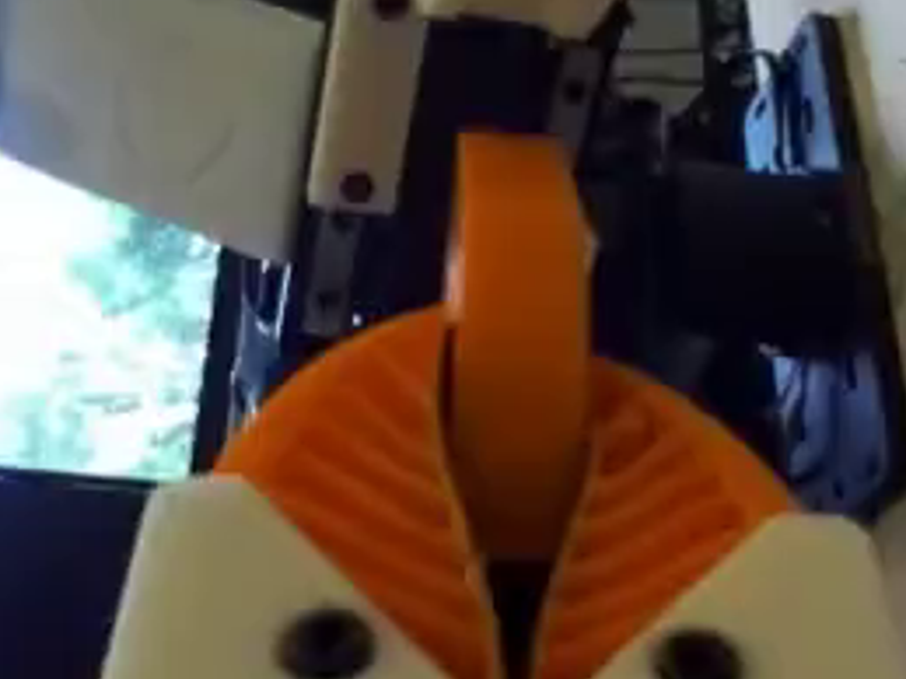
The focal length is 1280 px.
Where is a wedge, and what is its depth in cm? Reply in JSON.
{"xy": [519, 323], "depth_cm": 18.2}
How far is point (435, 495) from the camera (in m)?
0.170
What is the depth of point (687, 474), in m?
0.174
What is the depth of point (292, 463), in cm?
17.1
